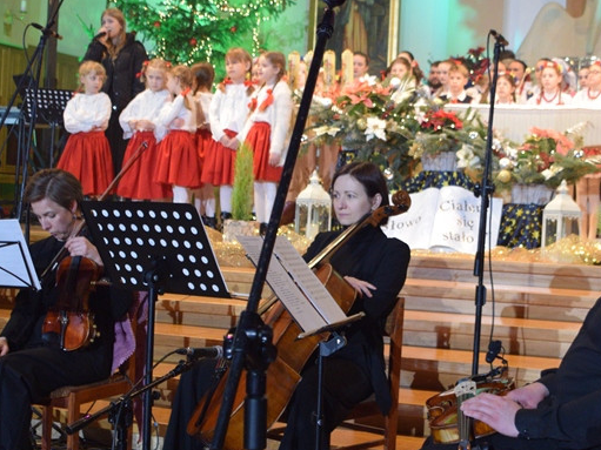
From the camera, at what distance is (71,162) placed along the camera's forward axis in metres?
9.17

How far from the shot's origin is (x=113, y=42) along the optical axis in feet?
35.1

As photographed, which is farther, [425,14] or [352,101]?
[425,14]

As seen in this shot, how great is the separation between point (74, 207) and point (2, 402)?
914 millimetres

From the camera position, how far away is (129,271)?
3.65 m

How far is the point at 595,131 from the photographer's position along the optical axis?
27.2ft

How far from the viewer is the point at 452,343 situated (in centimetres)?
602

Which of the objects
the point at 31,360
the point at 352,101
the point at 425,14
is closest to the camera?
the point at 31,360

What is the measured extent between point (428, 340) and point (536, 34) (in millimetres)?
8580

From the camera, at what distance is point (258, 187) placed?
8.71 m

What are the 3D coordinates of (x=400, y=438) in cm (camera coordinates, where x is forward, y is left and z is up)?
(507, -49, -106)

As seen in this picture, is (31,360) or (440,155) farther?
(440,155)

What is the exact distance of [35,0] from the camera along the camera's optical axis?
1418 centimetres

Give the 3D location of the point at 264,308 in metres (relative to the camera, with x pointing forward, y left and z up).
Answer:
(3.70, 0.13, -0.30)

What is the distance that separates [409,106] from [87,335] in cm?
411

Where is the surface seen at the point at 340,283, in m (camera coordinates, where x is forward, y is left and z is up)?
(3.70, -0.14, -0.21)

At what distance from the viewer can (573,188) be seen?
8.53 metres

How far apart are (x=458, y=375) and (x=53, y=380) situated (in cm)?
219

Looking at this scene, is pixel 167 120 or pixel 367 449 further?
pixel 167 120

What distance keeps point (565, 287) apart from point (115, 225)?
398cm

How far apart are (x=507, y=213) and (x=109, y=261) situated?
4.92 meters

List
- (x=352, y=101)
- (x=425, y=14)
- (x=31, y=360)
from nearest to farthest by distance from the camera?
1. (x=31, y=360)
2. (x=352, y=101)
3. (x=425, y=14)

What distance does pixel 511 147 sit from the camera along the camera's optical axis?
8059 millimetres
